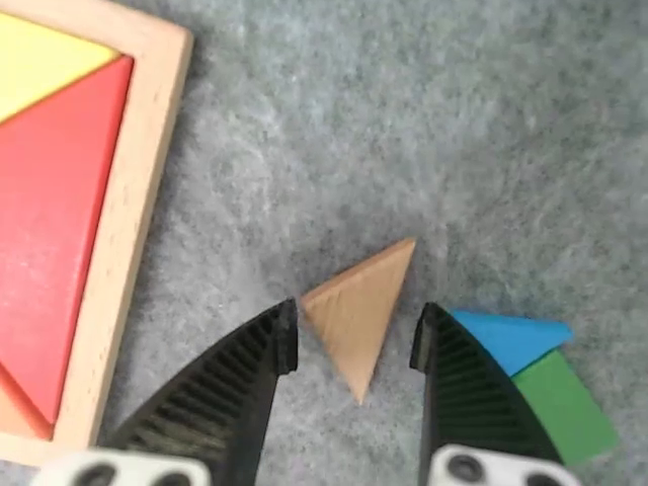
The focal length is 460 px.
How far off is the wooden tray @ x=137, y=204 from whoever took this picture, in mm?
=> Maybe 112 mm.
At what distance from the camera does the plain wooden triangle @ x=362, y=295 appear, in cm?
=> Estimated at 12.0 cm.
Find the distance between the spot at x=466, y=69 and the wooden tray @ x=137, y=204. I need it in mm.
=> Roughly 88 mm in a straight line.
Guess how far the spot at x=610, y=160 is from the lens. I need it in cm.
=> Somewhere near 12.2 cm.
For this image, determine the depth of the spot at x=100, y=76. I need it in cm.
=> Maybe 10.4 cm.
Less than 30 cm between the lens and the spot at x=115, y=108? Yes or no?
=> yes
